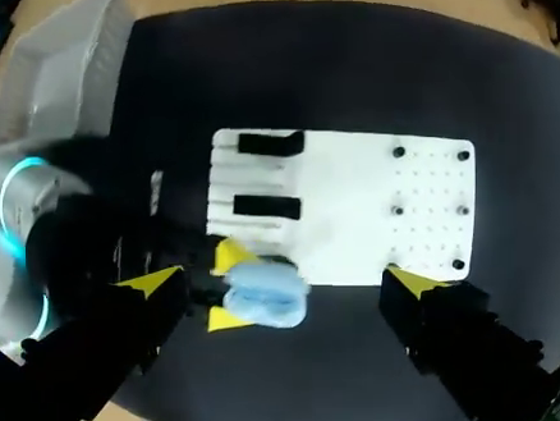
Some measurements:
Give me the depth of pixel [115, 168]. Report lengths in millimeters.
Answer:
about 312 mm
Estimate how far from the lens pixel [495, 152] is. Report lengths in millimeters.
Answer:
about 243 mm
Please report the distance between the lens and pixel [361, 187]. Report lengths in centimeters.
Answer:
about 26.5 cm
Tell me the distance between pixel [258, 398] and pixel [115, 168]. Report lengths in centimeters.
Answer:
about 35.8 cm
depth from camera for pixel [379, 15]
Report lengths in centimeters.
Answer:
about 25.7 cm
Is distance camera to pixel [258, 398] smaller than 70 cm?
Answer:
yep
